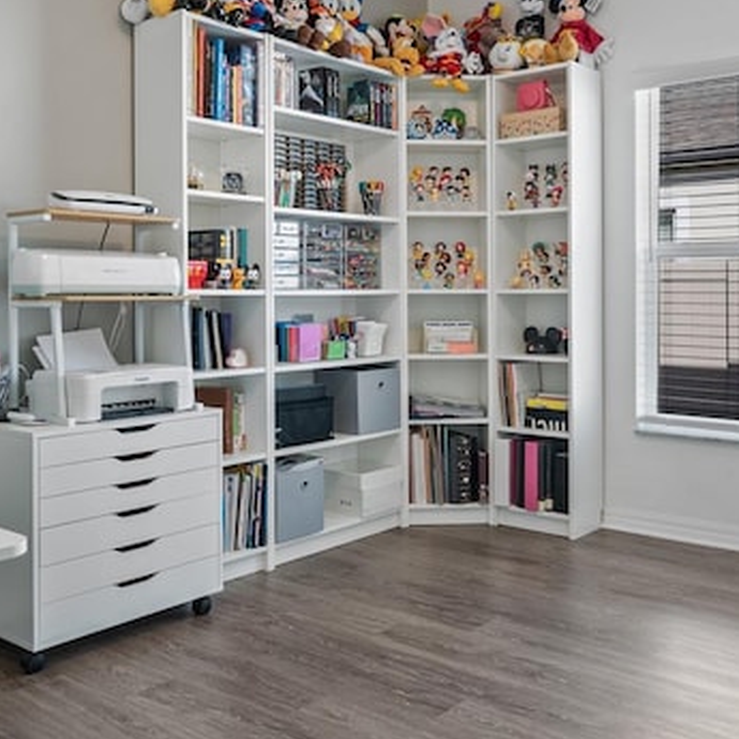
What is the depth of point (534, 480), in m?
4.262
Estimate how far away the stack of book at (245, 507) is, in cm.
363.7
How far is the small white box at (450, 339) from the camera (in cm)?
447.7
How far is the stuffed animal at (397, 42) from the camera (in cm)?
435.2
